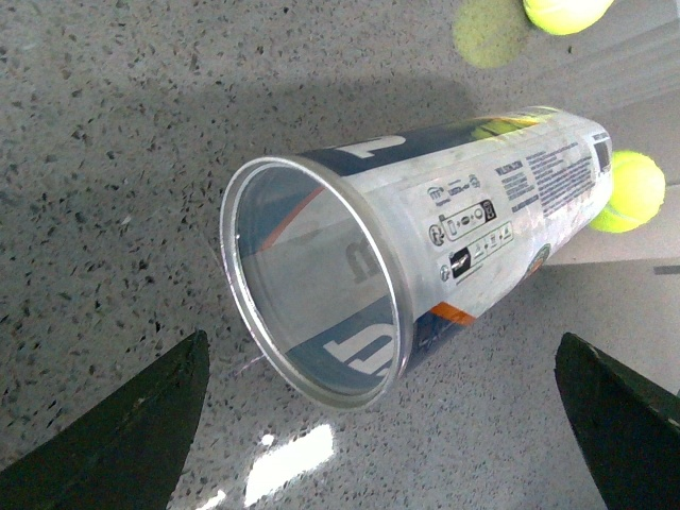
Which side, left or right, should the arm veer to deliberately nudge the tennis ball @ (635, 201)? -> right
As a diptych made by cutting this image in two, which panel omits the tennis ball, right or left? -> left
